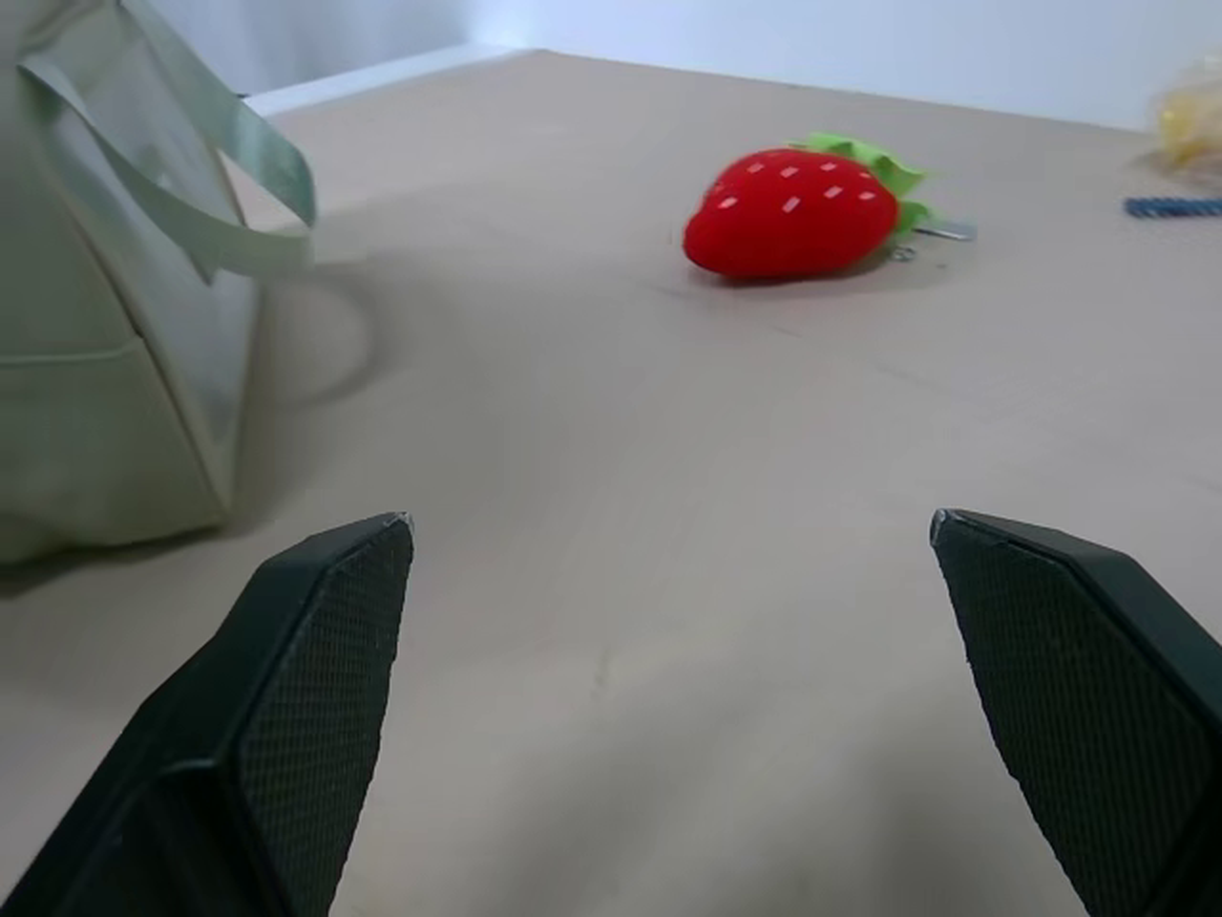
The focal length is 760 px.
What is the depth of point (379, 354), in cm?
34.3
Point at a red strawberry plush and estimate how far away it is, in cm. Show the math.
Location: (787, 214)
Edges: (697, 213), (898, 213)
Size in the image = 898 - 697 = 201 px
Real size ~ 9.9 cm
Depth = focal length * real size / size in the image = 760 * 9.9 / 201 = 37.4 cm
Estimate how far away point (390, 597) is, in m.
0.090
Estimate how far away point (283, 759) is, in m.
0.062
